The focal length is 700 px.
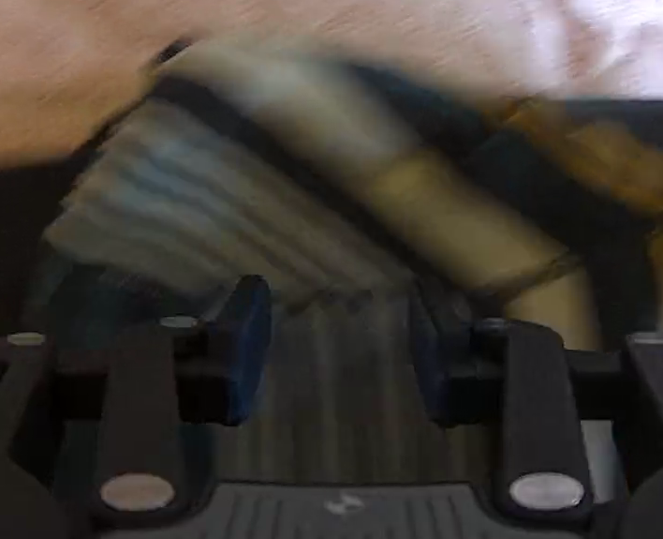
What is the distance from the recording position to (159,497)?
0.067 meters

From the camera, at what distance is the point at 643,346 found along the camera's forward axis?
9.4cm

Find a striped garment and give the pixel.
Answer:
(544, 182)

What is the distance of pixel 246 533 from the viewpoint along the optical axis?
0.206ft

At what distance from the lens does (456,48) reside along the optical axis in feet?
0.830

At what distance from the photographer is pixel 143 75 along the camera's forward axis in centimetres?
21.7

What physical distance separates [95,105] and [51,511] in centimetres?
17.5

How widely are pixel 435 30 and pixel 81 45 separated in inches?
5.17

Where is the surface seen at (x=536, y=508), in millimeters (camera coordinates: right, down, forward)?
(20, 24, 65)

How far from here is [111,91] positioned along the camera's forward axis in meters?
0.214

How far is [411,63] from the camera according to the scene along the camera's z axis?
0.246m

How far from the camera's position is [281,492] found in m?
0.069

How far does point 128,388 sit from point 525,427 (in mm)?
48

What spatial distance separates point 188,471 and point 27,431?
0.023m

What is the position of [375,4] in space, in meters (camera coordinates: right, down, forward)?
(0.016, -0.098, 0.245)
